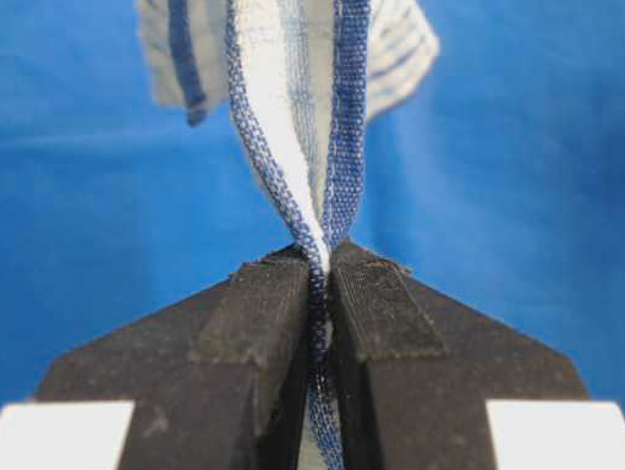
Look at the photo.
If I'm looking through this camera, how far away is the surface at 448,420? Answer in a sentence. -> From the lens, the surface at 448,420 is about 9 centimeters away.
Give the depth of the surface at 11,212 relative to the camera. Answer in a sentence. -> From where the picture was taken, the surface at 11,212 is about 55 centimeters away.
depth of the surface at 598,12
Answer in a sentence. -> The surface at 598,12 has a depth from the camera of 60 centimeters.
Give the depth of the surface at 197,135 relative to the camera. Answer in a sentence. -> The estimated depth of the surface at 197,135 from the camera is 57 centimeters.
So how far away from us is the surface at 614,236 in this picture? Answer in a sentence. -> In this image, the depth of the surface at 614,236 is roughly 56 centimeters.
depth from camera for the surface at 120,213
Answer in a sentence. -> The depth of the surface at 120,213 is 55 centimeters.
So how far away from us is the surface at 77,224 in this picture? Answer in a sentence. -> The photo places the surface at 77,224 at a depth of 55 centimeters.
